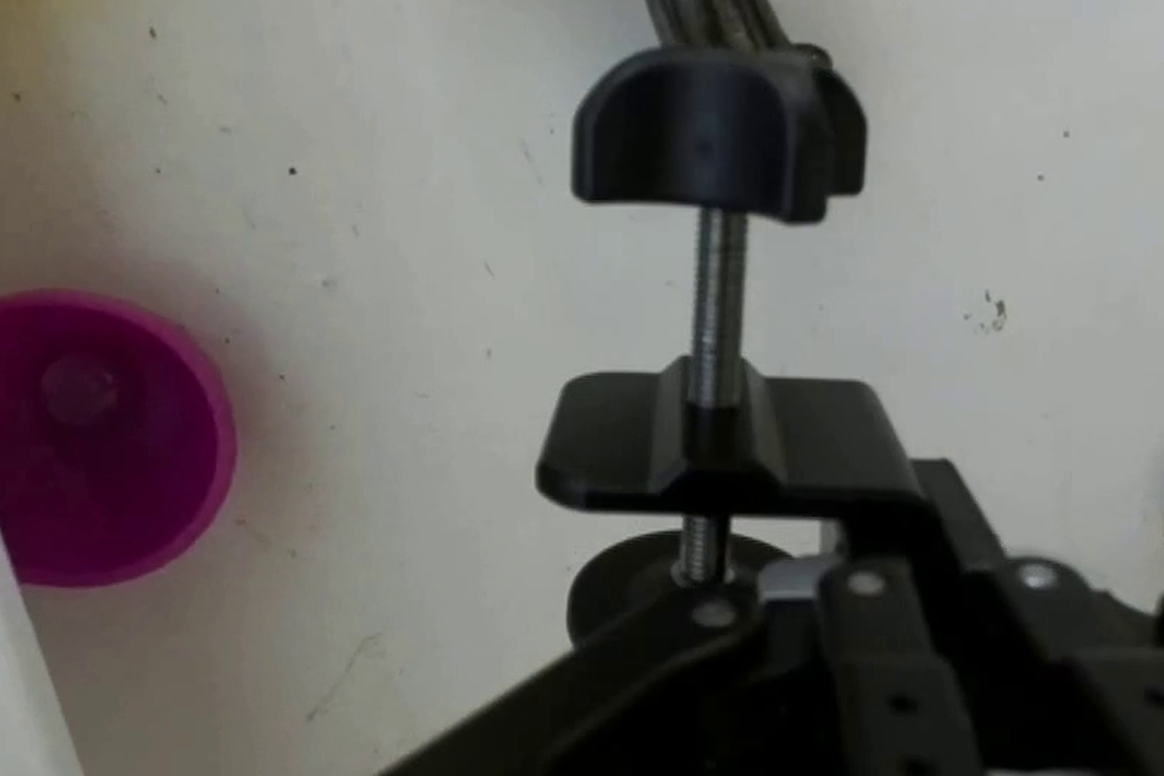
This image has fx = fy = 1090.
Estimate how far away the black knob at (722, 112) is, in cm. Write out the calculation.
True size ≈ 1.9 cm
Opposite edges: (713, 208), (728, 50)
Size in pixels = √((728 - 713)² + (208 - 50)²) = 159 px
Distance = focal length · true size / size in pixels = 1090 · 1.9 / 159 = 13.0 cm
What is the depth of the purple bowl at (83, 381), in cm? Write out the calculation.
True size ≈ 5.9 cm
Opposite edges: (54, 291), (149, 570)
Size in pixels = √((149 - 54)² + (570 - 291)²) = 295 px
Distance = focal length · true size / size in pixels = 1090 · 5.9 / 295 = 21.8 cm
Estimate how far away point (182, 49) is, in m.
0.235
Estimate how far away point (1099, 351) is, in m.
0.307
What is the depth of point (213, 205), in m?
0.243
